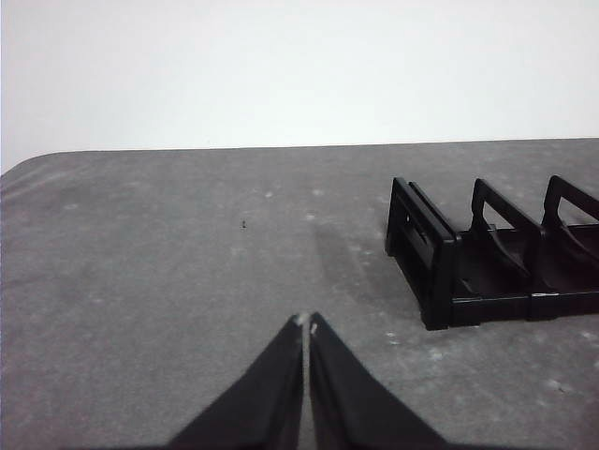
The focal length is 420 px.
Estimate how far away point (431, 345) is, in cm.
31.3
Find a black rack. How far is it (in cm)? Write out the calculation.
Pixel: (531, 271)
Opposite edges: (491, 187), (493, 320)
Size in the image = √((493 - 491)² + (320 - 187)²) = 133 px
Real size ≈ 11.5 cm
Distance = focal length × real size / size in the image = 420 × 11.5 / 133 = 36.3 cm
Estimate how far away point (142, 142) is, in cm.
72.3
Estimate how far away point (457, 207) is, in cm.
52.4
